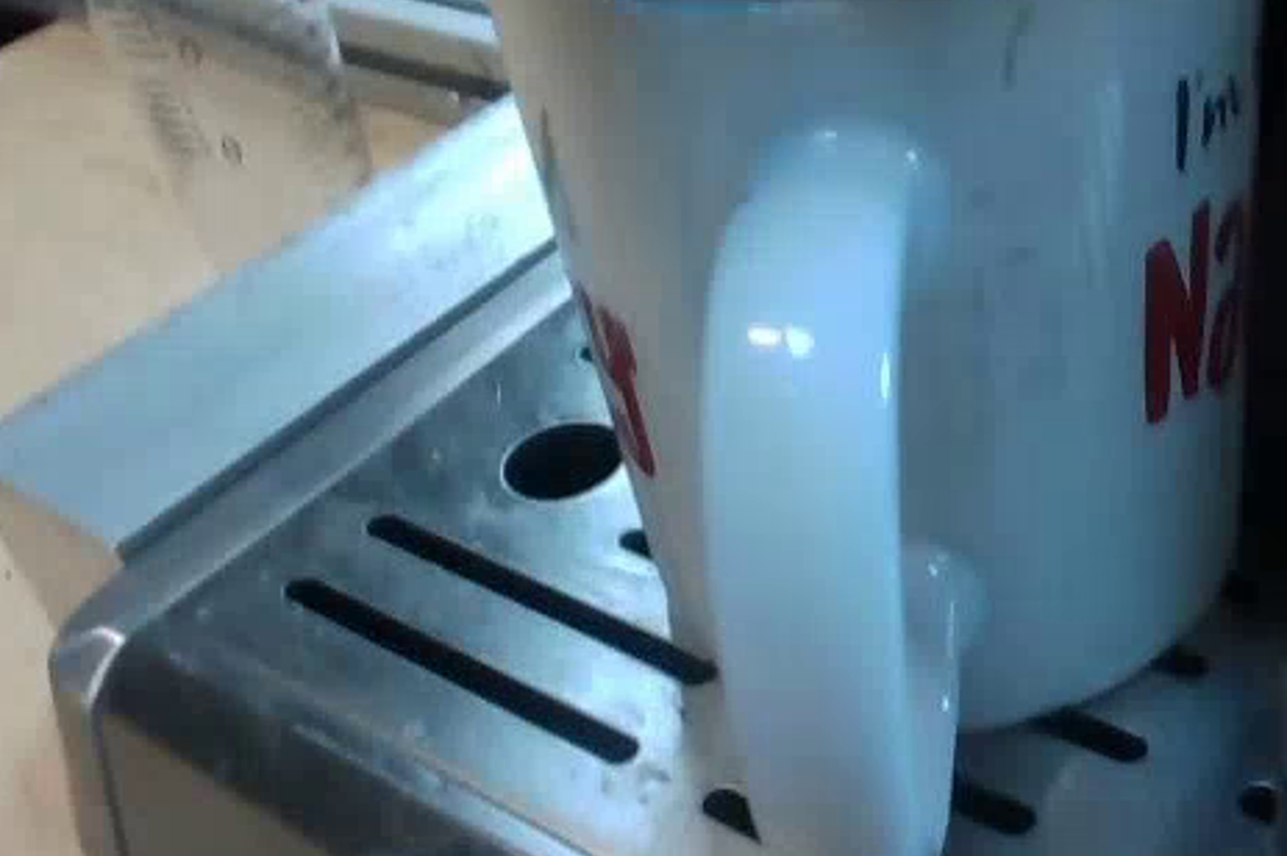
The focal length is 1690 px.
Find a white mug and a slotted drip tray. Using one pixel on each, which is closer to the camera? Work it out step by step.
White mug: at (890, 137), depth ≈ 15.3 cm
Slotted drip tray: at (440, 657), depth ≈ 23.0 cm
Depths: 15.3 < 23.0
Closer to the camera: white mug
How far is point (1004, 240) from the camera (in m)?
0.163
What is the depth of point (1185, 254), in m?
0.177
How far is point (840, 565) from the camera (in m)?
0.138
